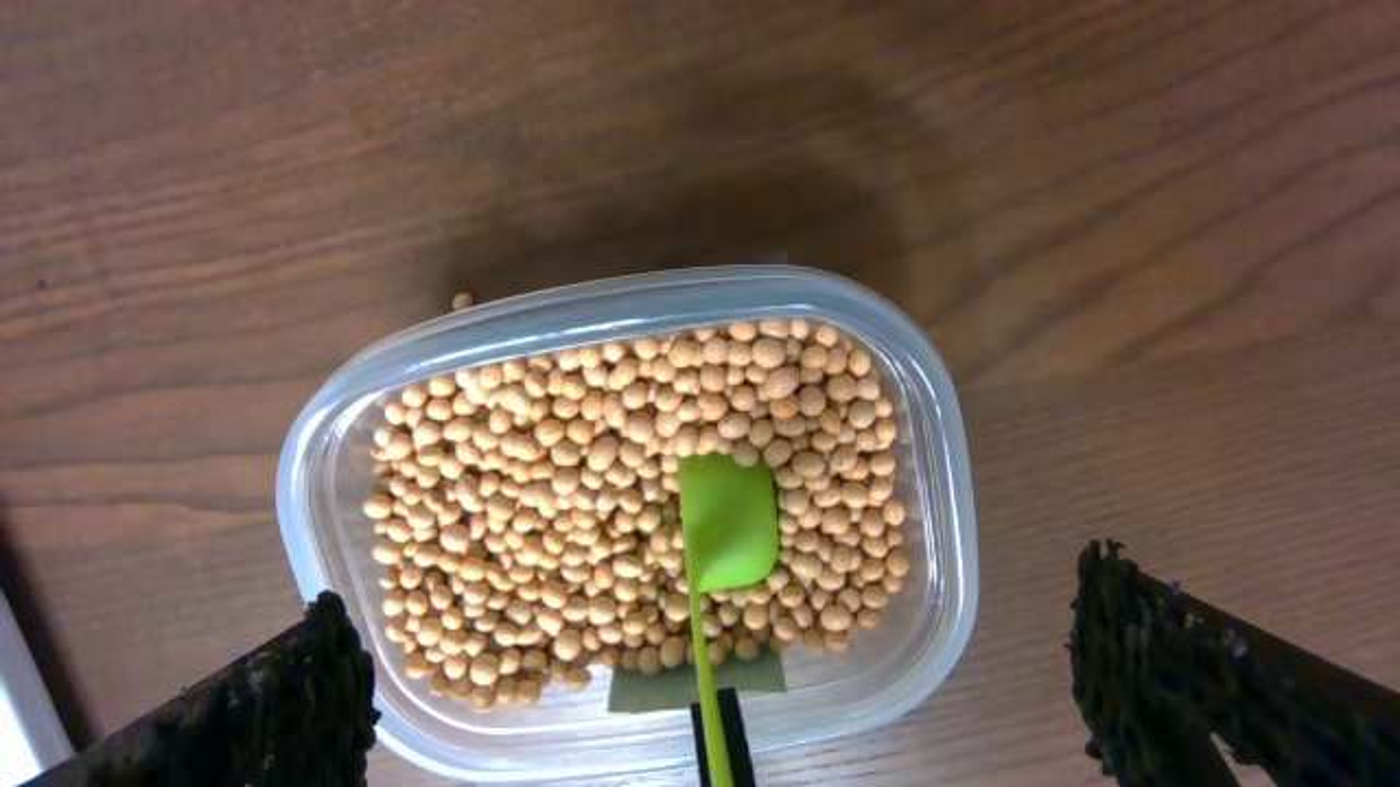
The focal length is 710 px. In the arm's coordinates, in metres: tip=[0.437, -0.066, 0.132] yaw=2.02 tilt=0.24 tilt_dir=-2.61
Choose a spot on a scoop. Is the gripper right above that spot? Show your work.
Scoop: at (727, 490)
Going straight down, the gripper lands at: (701, 470)
Error right in the picture: about 0.006 m
Error up in the picture: about -0.005 m
Picture right, in the arm's axes = (cos(yaw), sin(yaw)) = (cos(2.02), sin(2.02)) = (-0.434, 0.901)
Picture up, in the arm's axes = (-sin(yaw), cos(yaw)) = (-0.901, -0.434)
Move = error right * picture right + error up * picture up = 0.006 * (-0.434, 0.901) + (-0.005) * (-0.901, -0.434) = (0.002, 0.008) m
New position = tip + move = (0.437, -0.066) + (0.002, 0.008) = (0.439, -0.058) m
Length of the move = sqrt(0.002^2 + 0.008^2) = 0.008 m
Lined up (within 0.02 m)? 0.008 < 0.02, so yes
